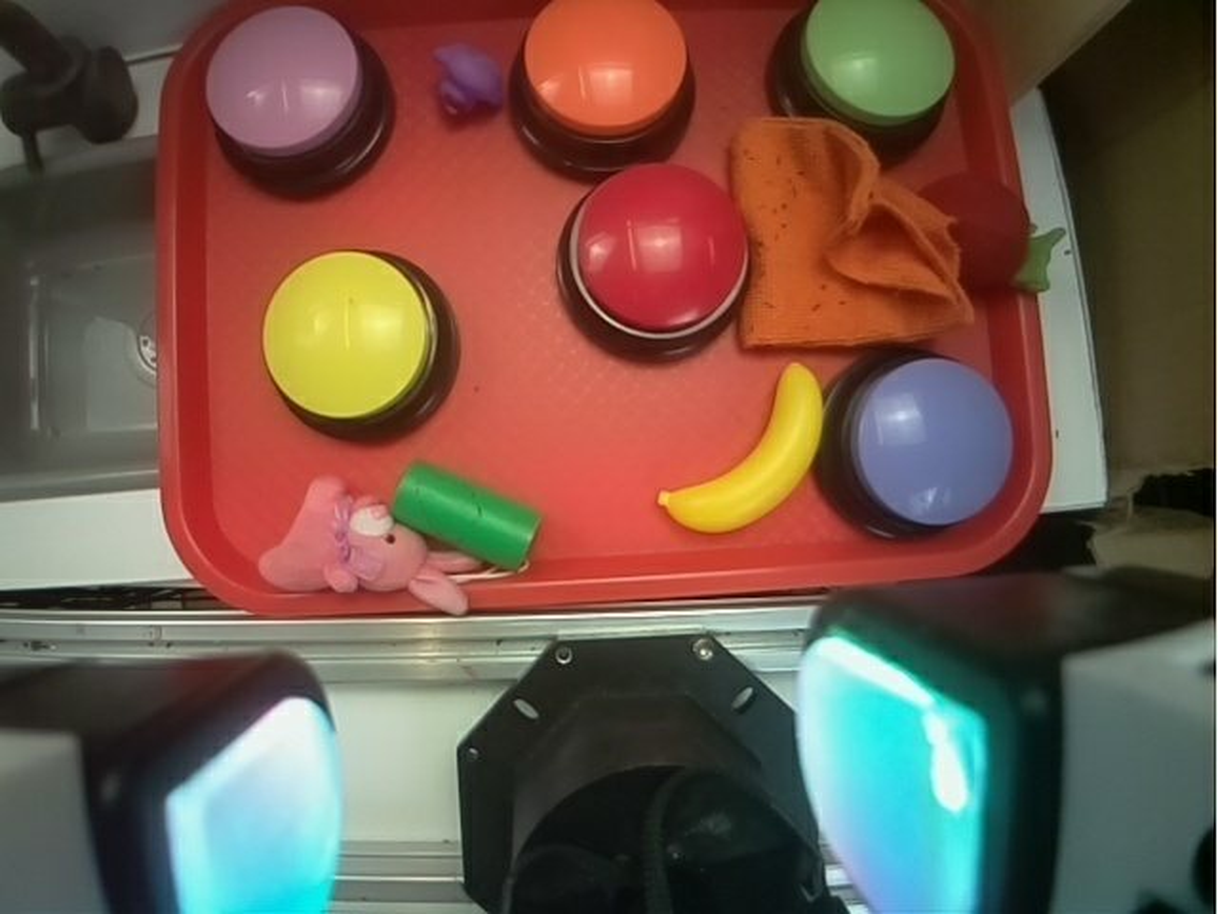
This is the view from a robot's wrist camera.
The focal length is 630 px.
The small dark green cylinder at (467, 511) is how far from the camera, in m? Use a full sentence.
The distance between the lens and the small dark green cylinder at (467, 511) is 0.255 metres.

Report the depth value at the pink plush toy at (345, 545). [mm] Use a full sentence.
In camera coordinates, the pink plush toy at (345, 545) has a depth of 258 millimetres.

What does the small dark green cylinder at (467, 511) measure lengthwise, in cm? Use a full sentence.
The overall length of the small dark green cylinder at (467, 511) works out to 6.0 centimetres.

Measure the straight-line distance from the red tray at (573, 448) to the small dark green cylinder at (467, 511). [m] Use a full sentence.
The small dark green cylinder at (467, 511) lies at a distance from the red tray at (573, 448) of about 0.057 metres.

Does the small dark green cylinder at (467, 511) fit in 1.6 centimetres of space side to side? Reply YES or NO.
NO

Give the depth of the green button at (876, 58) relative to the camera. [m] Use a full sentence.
The green button at (876, 58) lies at roughly 0.262 metres from the camera.

